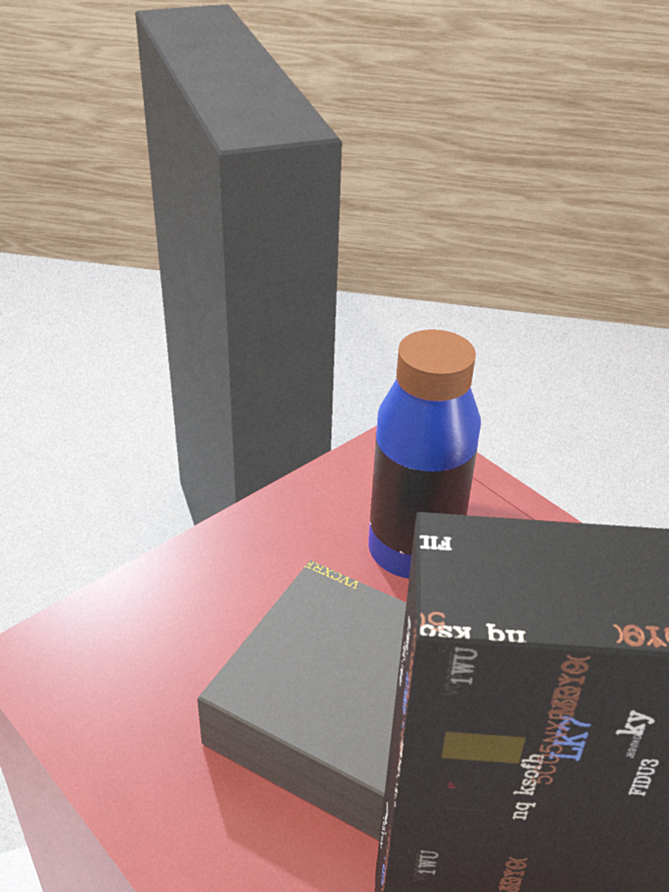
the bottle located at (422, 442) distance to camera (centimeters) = 39
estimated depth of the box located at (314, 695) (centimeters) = 35
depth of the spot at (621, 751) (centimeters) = 22
